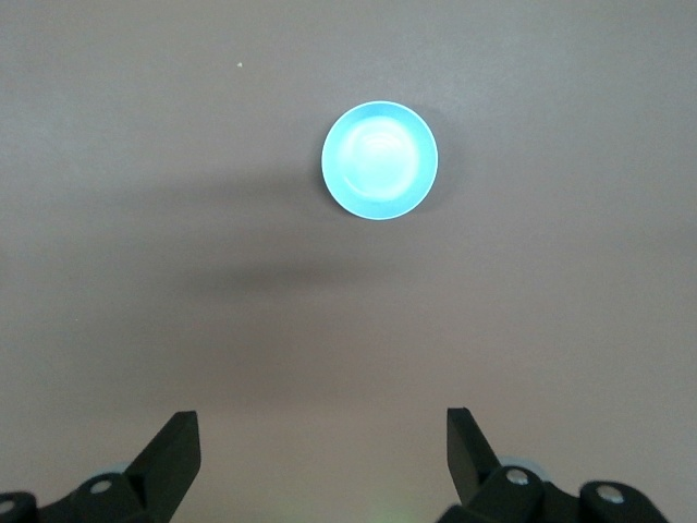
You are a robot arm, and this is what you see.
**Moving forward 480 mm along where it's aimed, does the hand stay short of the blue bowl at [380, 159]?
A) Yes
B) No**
B

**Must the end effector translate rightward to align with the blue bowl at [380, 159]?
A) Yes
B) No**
A

